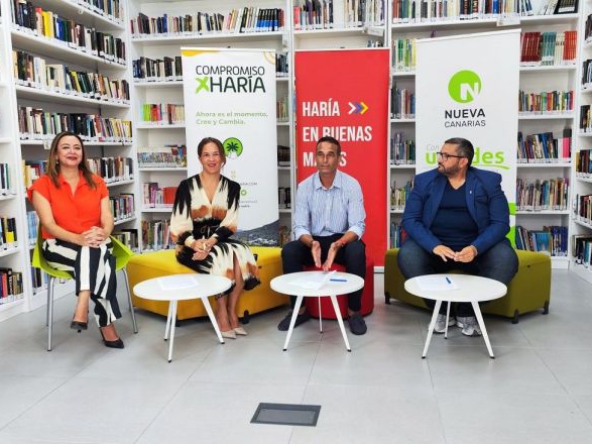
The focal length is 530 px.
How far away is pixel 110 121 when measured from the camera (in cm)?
543

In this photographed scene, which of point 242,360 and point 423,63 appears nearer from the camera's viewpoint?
point 242,360

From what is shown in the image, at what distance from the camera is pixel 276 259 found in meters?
3.88

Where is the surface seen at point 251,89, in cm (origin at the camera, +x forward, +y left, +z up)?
(472, 39, 118)

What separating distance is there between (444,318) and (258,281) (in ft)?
4.12

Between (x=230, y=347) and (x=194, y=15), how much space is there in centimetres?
400

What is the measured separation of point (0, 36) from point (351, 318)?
124 inches

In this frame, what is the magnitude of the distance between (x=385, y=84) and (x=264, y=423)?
3278 mm

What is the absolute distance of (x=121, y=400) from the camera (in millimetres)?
2541

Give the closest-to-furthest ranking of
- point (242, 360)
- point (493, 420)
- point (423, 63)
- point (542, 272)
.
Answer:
point (493, 420), point (242, 360), point (542, 272), point (423, 63)

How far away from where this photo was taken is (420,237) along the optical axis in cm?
339

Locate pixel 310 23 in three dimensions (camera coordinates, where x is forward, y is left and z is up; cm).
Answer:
(529, -14, 198)

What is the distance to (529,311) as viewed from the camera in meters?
3.66

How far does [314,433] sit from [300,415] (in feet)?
0.56

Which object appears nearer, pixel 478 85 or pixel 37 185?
pixel 37 185

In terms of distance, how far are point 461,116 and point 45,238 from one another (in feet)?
10.4

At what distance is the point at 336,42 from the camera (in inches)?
219

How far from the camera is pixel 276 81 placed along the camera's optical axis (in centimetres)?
550

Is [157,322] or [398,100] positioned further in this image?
[398,100]

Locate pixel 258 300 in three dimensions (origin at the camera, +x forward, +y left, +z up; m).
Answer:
(3.74, 0.26, -0.55)

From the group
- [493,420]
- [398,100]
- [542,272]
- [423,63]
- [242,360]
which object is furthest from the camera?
[398,100]

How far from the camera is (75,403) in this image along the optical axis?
2.52 m

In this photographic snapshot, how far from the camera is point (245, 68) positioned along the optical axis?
4.72 m
